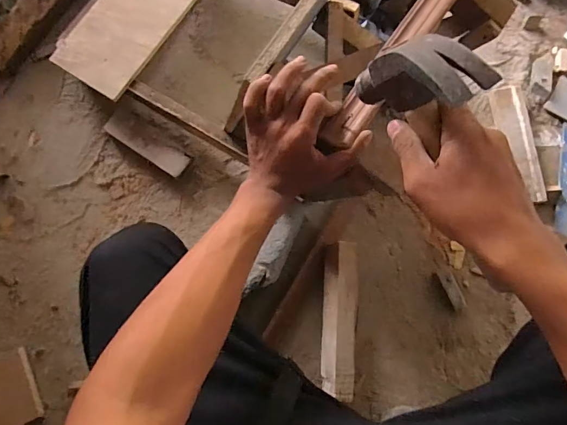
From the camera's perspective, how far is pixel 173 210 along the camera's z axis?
719mm

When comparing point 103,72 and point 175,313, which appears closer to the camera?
point 175,313

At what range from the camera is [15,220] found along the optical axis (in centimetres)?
69.3

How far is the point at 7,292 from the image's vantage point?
682 millimetres

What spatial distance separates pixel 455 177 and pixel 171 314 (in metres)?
0.229

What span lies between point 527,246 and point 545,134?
629mm

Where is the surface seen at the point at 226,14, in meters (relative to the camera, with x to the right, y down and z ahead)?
(-0.116, -0.395, 0.797)

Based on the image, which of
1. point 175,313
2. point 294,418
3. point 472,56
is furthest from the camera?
point 294,418

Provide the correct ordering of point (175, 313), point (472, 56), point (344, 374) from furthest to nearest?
point (344, 374), point (175, 313), point (472, 56)

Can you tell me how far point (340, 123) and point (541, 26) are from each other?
2.174 ft

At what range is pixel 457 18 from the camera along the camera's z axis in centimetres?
52.3

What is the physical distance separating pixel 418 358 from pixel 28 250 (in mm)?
683

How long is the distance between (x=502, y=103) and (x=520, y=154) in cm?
9.8

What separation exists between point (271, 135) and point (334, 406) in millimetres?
284

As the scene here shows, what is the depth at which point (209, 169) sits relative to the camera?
72.6 centimetres

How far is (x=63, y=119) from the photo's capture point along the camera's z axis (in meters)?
0.732

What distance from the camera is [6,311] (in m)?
0.674

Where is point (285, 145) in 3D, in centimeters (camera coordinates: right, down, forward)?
(0.1, -6.7, 40.7)

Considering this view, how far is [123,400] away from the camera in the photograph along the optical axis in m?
0.263

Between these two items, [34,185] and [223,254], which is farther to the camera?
[34,185]

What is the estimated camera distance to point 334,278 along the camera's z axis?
0.661m

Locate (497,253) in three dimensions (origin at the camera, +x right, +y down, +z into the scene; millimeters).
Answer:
(137, 26, 269)

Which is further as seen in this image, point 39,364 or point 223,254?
point 39,364
